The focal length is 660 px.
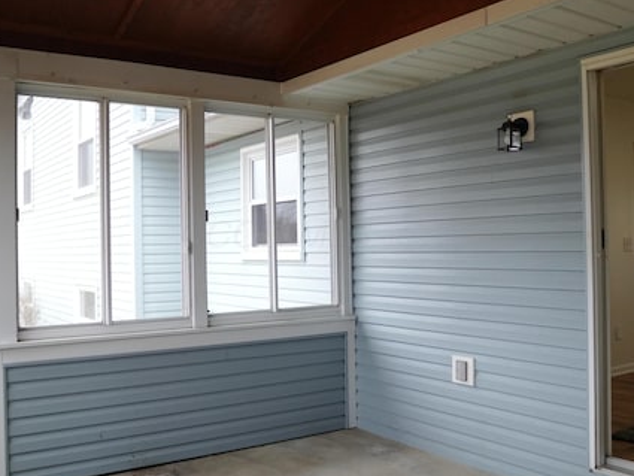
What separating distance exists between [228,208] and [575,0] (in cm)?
266

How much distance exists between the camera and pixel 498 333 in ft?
13.1

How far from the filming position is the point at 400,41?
3.70 m

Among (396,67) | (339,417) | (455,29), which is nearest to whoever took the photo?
(455,29)

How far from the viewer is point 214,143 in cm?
461

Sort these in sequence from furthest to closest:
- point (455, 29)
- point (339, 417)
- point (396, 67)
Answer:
point (339, 417)
point (396, 67)
point (455, 29)

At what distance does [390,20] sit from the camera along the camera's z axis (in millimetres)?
3856

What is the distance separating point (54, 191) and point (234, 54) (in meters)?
1.55

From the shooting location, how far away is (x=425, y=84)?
4.40 metres

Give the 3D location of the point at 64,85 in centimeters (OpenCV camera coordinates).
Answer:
(-153, -92, 388)

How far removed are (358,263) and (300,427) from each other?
1282 mm

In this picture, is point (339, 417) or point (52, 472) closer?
point (52, 472)

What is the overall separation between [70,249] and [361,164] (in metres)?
2.19

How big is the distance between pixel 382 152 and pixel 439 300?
1.15 m

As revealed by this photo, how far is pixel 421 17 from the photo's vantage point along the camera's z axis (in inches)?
144

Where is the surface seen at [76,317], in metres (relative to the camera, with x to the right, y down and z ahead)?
(-1.48, 0.49, 3.96)

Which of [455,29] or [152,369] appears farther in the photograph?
[152,369]

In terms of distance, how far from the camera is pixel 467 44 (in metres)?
3.55

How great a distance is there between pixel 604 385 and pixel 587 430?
25 centimetres

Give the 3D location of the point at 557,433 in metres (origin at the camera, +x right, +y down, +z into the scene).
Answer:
(1.31, 1.07, 3.68)

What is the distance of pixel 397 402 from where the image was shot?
4.68 m

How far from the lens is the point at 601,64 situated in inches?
136

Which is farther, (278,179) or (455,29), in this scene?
(278,179)
